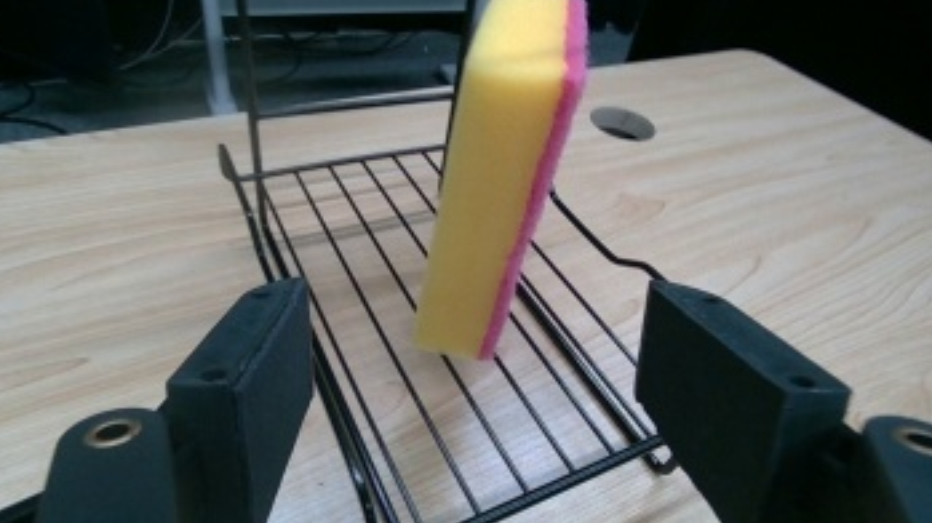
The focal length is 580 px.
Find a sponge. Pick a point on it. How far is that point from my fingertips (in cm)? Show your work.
Where the fingertips would meet: at (469, 327), depth ≈ 11.4 cm
Sponge: at (500, 169), depth ≈ 15.6 cm
Ahead = object depth - fingertip depth = 15.6 - 11.4 = 4.2 cm
Right of the fingertips ≈ 1.2 cm
Down from the fingertips ≈ -4.0 cm
Distance = √(ahead² + right² + down²) = √(4.2² + 1.2² + (-4.0)²) = 5.9 cm
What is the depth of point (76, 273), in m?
0.27
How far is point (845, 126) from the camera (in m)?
0.47
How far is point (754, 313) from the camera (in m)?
0.30
